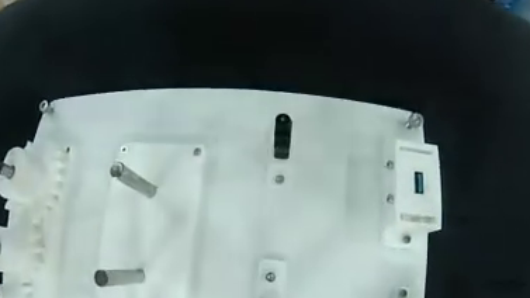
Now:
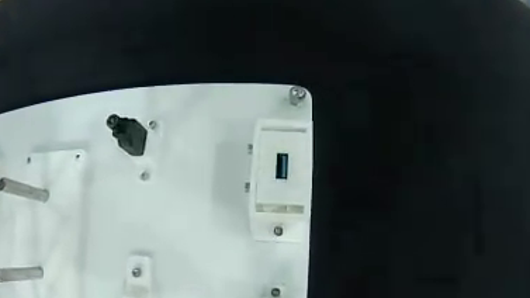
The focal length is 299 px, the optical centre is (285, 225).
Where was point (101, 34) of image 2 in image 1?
[199, 30]
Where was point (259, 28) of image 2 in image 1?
[367, 52]
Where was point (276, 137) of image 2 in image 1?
[412, 157]
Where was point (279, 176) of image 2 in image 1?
[417, 191]
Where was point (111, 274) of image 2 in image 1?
[234, 279]
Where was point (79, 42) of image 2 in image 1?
[171, 34]
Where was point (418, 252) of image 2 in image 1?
[498, 260]
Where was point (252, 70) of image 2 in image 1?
[368, 92]
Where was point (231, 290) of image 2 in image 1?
[364, 292]
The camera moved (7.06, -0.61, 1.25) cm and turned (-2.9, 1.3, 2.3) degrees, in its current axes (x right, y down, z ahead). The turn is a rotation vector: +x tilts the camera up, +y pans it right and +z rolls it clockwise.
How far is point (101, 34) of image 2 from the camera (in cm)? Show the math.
In image 1: (199, 30)
Lens distortion: too large to triangulate
Depth by eye ≈ 17.1 cm
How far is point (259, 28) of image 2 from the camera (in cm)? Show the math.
In image 1: (367, 52)
Lens distortion: too large to triangulate
Depth by eye ≈ 17.5 cm
